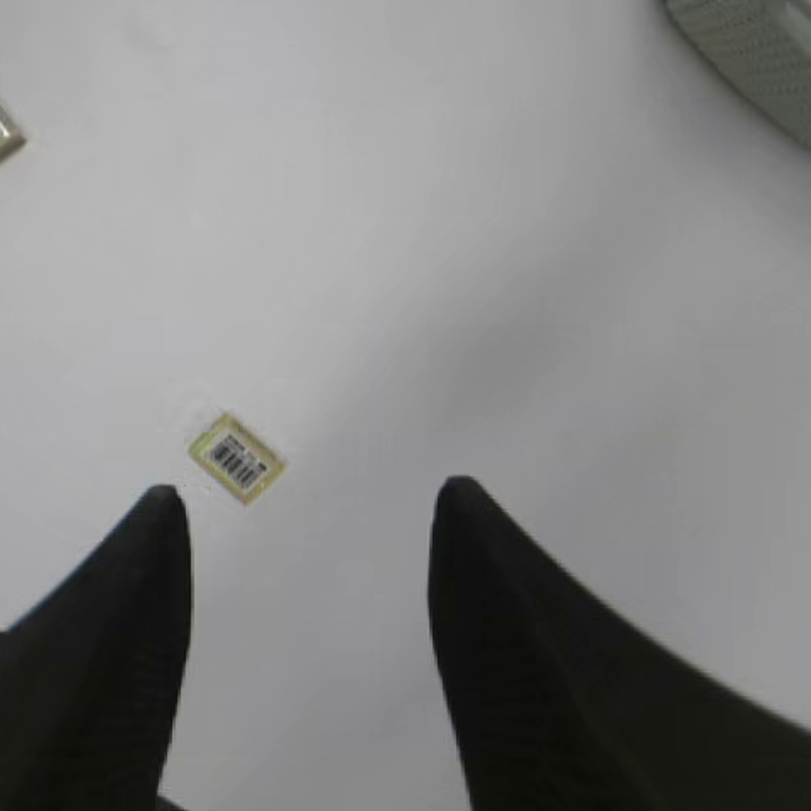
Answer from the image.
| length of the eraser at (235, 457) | 3.3 cm. |
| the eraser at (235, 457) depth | 32.3 cm. |
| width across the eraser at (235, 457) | 2.4 cm. |
